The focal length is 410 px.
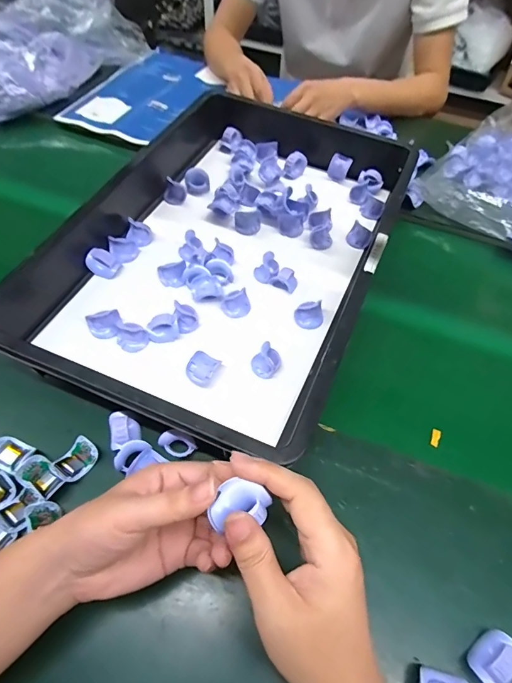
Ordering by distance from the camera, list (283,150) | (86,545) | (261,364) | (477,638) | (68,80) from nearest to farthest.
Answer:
(86,545) < (477,638) < (261,364) < (283,150) < (68,80)

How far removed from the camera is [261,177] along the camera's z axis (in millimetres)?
678

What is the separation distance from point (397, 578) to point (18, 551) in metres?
0.320

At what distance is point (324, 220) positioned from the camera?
618 mm

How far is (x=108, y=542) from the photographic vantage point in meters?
0.268

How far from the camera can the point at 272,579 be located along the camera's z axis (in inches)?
9.42

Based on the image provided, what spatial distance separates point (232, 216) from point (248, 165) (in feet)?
0.398

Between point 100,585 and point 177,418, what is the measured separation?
137 millimetres

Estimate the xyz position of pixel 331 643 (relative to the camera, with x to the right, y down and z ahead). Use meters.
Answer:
(0.044, 0.175, 0.228)

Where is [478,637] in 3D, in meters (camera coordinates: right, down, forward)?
(0.192, 0.256, 0.335)

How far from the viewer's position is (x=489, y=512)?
1.272 ft

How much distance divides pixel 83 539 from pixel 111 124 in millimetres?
767

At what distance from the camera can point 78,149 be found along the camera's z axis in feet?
2.904

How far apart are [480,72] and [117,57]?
188.5cm

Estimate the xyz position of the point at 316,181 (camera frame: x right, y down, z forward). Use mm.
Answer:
(103, -268, 700)

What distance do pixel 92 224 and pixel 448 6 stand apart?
806mm

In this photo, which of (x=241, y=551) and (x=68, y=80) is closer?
(x=241, y=551)

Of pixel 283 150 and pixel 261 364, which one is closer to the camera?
pixel 261 364

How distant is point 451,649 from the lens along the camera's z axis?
13.14 inches

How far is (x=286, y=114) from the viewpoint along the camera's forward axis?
28.69 inches

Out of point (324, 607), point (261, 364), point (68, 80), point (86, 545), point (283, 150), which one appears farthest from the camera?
point (68, 80)

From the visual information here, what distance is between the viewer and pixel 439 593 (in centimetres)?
35.6

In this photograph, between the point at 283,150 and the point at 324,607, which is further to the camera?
the point at 283,150
